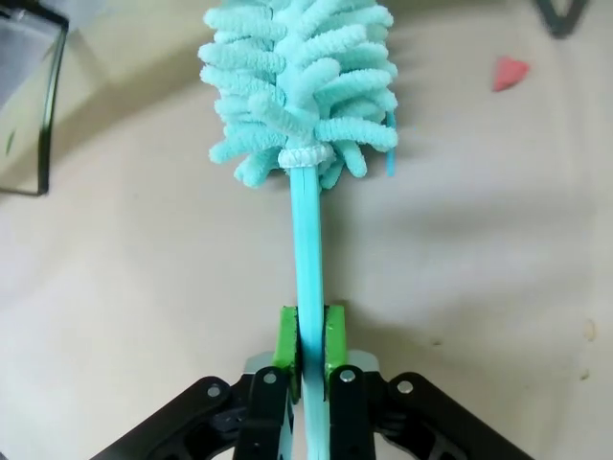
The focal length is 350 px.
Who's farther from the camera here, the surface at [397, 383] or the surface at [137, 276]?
the surface at [137, 276]

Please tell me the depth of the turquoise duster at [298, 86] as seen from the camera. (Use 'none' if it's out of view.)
0.115 meters

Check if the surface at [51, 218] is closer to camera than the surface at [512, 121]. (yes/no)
no

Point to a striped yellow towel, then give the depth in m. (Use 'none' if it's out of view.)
none

